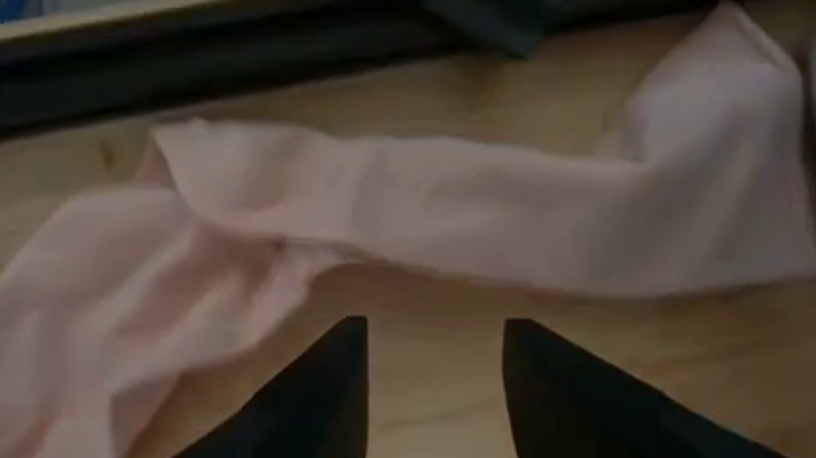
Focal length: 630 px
### Please report the left/right offset of the thin garment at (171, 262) from the gripper.
0.065 meters to the left

### if the hand moves 0.1 meters straight ahead, does it still fall short of the thin garment
no

